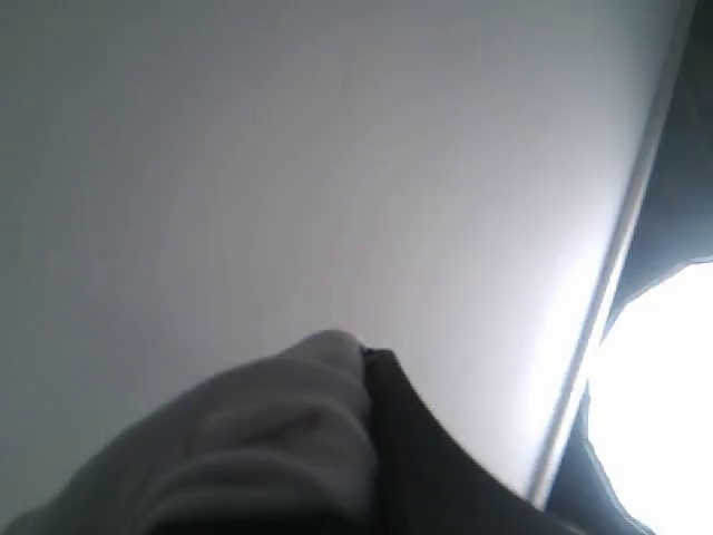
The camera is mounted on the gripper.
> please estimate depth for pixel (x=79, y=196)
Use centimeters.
56.9
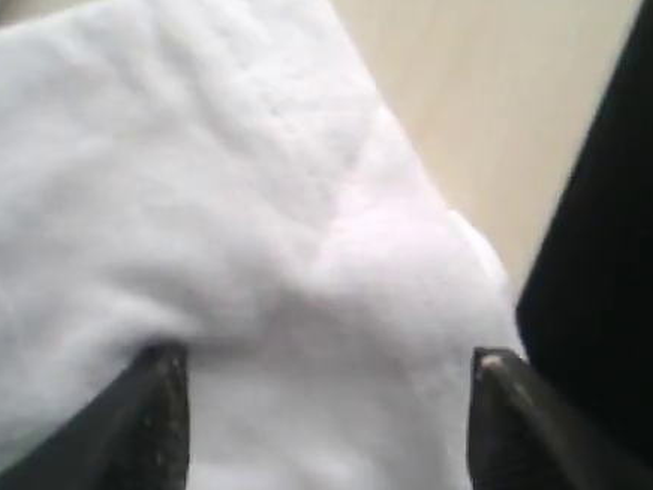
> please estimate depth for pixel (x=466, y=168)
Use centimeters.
13.8
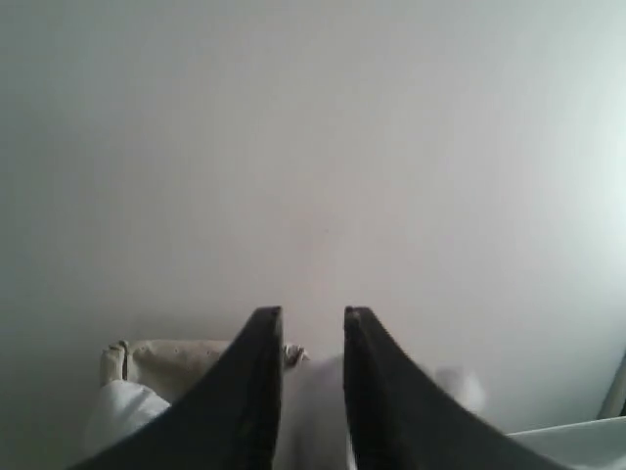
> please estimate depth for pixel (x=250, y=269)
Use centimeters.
84.3
